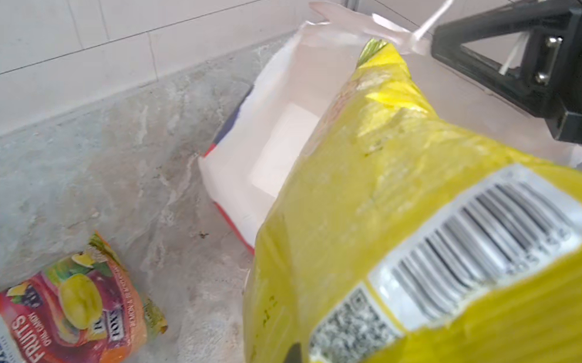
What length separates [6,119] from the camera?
57.9 cm

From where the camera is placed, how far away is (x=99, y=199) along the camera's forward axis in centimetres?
51.7

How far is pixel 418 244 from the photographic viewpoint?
7.1 cm

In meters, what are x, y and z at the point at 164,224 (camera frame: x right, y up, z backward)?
(-0.151, -0.046, -0.503)

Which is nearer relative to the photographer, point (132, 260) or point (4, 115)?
point (132, 260)

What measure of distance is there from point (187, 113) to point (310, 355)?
586 millimetres

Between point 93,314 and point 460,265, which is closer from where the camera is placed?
point 460,265

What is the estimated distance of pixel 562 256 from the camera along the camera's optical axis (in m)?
0.06

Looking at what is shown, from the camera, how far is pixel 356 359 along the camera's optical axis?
73mm

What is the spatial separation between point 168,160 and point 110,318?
0.22 metres

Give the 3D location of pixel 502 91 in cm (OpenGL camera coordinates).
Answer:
(13.6, 5.4, -23.7)

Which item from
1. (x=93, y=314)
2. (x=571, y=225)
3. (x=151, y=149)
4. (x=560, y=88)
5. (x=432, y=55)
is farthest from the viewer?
(x=151, y=149)

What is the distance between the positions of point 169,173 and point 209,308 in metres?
0.19

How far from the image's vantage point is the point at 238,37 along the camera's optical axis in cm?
75.3

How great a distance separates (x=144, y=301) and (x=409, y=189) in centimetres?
39.8

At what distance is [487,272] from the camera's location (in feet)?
0.21

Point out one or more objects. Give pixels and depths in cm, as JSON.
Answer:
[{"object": "yellow snack packet", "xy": [453, 250], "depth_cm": 6.7}, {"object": "orange packet", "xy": [45, 335], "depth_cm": 39.0}]

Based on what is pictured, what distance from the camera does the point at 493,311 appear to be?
6.4 centimetres
